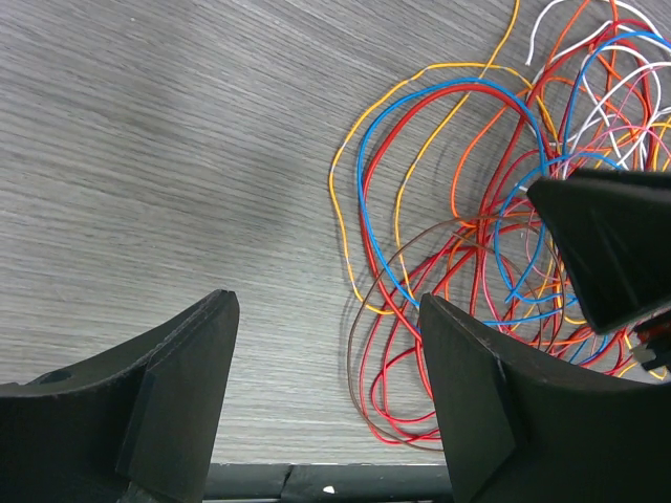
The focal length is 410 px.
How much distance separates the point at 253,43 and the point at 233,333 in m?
0.125

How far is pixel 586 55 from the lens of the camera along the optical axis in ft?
0.791

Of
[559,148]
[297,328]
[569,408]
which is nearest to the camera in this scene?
[569,408]

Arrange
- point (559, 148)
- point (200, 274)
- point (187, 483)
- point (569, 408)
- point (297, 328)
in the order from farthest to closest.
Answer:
point (559, 148)
point (297, 328)
point (200, 274)
point (187, 483)
point (569, 408)

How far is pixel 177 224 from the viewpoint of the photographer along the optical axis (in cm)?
18.5

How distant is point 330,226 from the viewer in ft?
0.702

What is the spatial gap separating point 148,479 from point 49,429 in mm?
35

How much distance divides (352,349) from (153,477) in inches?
6.47

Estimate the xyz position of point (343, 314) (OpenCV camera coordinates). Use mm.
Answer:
(4, 34, 230)

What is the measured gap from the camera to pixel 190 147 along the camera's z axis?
0.588ft

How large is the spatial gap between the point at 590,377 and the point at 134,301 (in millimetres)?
178

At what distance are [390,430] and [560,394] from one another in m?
0.226

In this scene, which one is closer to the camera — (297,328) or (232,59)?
(232,59)

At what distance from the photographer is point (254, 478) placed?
0.253 meters

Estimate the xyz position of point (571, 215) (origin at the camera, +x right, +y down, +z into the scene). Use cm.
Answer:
(11.0, -1.8, 19.0)

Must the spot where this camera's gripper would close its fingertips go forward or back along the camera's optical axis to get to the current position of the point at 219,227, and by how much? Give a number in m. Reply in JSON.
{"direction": "forward", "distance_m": 0.043}

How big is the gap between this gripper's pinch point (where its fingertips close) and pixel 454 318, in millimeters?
51

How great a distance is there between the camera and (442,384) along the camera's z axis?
0.119 m

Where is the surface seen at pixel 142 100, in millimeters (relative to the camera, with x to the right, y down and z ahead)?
(-80, -63, 168)

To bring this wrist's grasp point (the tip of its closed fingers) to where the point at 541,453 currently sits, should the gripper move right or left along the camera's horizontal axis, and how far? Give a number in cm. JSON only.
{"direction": "right", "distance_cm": 3.6}

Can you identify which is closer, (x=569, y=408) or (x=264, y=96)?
(x=569, y=408)

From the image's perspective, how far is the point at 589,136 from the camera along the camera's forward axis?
0.864 feet

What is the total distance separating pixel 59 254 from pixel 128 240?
0.027 meters

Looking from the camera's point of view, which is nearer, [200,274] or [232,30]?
[232,30]

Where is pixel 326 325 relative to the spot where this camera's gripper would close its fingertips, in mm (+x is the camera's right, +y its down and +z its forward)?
(-2, 21, 78)

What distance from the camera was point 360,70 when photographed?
19.9 centimetres

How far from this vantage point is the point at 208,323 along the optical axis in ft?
0.378
